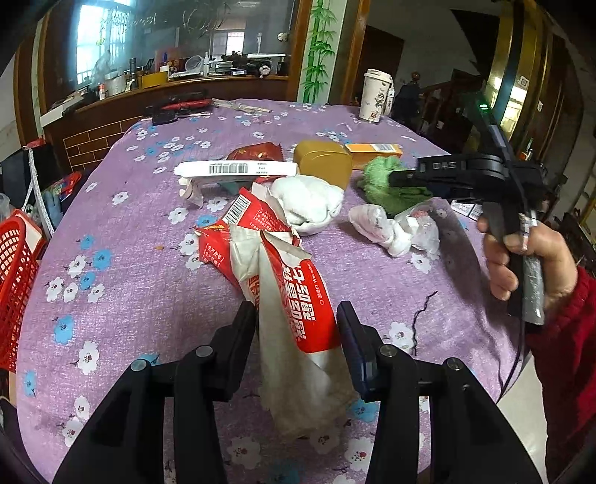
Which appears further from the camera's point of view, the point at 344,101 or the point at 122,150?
the point at 344,101

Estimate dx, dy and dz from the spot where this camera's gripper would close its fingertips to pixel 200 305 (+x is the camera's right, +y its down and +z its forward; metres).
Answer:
(-0.070, 0.007, 0.023)

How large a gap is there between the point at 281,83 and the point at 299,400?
976 mm

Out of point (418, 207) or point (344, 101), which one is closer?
point (418, 207)

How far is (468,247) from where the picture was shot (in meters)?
0.24

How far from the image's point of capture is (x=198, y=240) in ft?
0.59

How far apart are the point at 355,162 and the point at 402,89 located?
9.709ft

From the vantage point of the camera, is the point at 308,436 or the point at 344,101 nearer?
the point at 308,436

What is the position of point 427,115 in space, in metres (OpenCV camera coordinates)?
(1.891, -1.920, 2.513)

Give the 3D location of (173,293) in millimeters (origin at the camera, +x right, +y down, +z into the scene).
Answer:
(-94, 35, 155)

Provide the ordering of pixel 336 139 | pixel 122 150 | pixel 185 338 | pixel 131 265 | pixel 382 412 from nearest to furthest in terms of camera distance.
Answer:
pixel 382 412, pixel 185 338, pixel 131 265, pixel 122 150, pixel 336 139

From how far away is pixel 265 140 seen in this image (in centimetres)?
38.0

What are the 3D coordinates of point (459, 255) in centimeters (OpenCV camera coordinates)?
(20.1, 1.0, 23.1)

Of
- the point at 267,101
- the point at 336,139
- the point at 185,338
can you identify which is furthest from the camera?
the point at 267,101

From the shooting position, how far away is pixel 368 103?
0.59 meters

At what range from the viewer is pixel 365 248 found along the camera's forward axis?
218 millimetres

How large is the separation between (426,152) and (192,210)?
575 mm

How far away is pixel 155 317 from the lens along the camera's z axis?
5.47 inches

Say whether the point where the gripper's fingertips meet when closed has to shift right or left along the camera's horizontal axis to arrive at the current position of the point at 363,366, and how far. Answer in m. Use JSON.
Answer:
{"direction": "right", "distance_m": 0.024}

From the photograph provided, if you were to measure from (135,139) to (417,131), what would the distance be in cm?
341.8

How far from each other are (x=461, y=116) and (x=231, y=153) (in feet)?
11.95

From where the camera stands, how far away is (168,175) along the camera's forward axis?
10.52 inches

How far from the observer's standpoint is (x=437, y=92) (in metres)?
2.15

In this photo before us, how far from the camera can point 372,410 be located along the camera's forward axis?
10.8 centimetres

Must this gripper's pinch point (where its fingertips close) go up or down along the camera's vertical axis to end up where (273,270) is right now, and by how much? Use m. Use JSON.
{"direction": "up", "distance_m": 0.024}

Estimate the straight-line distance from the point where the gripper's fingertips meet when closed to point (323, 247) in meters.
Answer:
0.09

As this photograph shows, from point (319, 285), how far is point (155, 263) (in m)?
0.15
